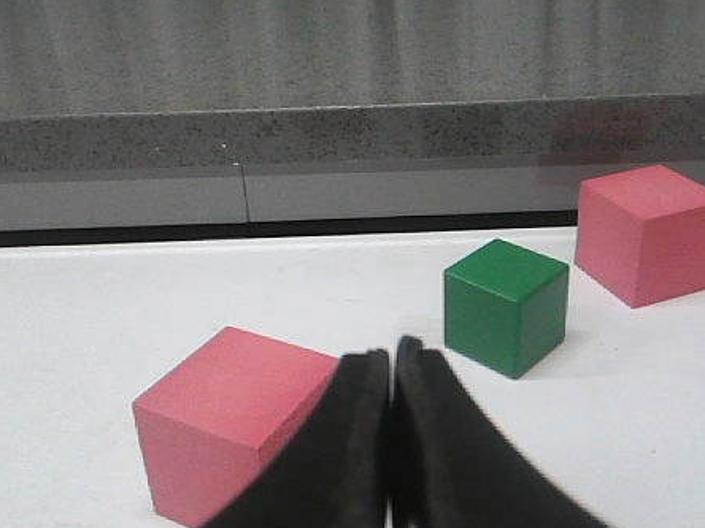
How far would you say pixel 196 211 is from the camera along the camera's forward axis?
0.57m

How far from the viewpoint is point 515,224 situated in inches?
22.22

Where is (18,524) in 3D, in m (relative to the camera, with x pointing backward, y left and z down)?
(-0.347, 0.141, 0.110)

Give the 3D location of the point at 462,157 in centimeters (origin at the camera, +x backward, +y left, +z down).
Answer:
(-53.1, -7.6, -7.3)

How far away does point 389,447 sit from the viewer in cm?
11.2

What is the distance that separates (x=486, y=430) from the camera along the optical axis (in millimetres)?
93

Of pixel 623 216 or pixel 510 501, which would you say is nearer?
pixel 510 501

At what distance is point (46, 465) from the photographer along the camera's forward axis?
0.38 meters

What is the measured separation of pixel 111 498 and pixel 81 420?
6.1 centimetres

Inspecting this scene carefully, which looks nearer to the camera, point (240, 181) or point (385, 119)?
point (385, 119)

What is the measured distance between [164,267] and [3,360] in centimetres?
12.0

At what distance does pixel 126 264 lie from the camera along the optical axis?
545 millimetres

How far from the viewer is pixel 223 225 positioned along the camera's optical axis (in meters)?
0.57

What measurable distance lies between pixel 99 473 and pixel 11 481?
0.04m

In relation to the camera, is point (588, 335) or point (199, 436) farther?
point (588, 335)

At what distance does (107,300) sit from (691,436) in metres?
0.35

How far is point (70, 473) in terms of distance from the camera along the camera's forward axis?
1.220 ft

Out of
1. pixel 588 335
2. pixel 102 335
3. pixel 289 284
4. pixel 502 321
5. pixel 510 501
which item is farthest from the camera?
pixel 289 284

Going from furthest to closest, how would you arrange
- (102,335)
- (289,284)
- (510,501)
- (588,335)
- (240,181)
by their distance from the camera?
(240,181) → (289,284) → (102,335) → (588,335) → (510,501)

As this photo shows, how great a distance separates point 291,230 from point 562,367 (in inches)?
9.32

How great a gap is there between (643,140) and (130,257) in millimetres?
361

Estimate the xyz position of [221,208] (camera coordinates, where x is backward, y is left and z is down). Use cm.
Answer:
(-56.5, 9.4, -4.0)

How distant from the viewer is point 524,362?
0.41 metres
